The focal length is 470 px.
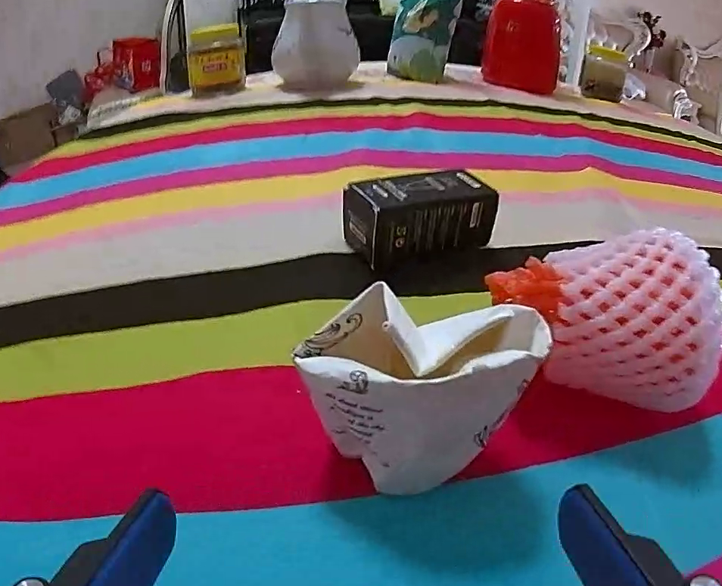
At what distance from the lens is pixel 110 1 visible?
8.813ft

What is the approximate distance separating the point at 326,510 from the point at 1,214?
42.6 cm

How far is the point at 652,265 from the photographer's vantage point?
158mm

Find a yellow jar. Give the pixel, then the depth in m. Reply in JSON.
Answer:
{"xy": [216, 62], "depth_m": 0.612}

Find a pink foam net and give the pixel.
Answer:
(635,327)

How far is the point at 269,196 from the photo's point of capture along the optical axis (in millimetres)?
337

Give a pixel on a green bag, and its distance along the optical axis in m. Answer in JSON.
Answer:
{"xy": [423, 28], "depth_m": 0.655}

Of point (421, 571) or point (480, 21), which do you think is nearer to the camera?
point (421, 571)

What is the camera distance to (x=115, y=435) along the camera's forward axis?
0.167m

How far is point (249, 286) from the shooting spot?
24.8 centimetres

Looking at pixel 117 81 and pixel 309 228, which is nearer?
pixel 309 228

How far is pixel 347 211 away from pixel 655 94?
10.386ft

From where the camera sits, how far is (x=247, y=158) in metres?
0.403

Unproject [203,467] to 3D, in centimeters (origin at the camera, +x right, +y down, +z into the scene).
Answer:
(-5.9, 6.3, 15.8)

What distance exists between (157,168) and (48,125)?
369.4cm

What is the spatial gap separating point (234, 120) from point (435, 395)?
48.0 centimetres

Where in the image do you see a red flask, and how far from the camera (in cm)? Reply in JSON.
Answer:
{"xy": [521, 32], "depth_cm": 66.6}

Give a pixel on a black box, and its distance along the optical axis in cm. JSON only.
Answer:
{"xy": [421, 217], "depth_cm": 25.3}

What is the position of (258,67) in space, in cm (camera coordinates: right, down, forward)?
(-46.1, -104.4, 192.9)

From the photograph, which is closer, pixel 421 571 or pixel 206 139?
pixel 421 571

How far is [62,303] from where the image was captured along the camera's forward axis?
0.781ft

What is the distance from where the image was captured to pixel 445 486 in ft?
0.510

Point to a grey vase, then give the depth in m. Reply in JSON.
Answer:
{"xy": [313, 43], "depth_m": 0.579}
